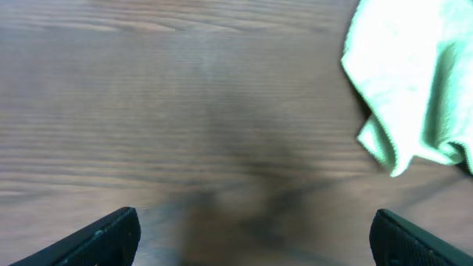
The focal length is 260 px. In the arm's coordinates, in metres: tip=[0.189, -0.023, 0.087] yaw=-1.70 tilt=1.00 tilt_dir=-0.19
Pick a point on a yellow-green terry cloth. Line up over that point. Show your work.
Yellow-green terry cloth: pixel (421, 57)
Going straight down, the gripper lands at: (237, 249)
Offset right in the picture ≈ 0.177 m
Offset up in the picture ≈ 0.174 m
Picture right, in the arm's axes = (cos(yaw), sin(yaw)) = (cos(-1.70), sin(-1.70)) = (-0.129, -0.992)
Picture up, in the arm's axes = (-sin(yaw), cos(yaw)) = (0.992, -0.129)
Move = offset right · picture right + offset up · picture up = 0.177 · (-0.129, -0.992) + 0.174 · (0.992, -0.129) = (0.150, -0.198) m
Goal = tip + move = (0.189, -0.023) + (0.150, -0.198) = (0.339, -0.221) m
Distance to move = √(0.150² + (-0.198)²) = 0.248 m
Lined up before the move (within 0.02 m)? 0.248 ≥ 0.02, so no
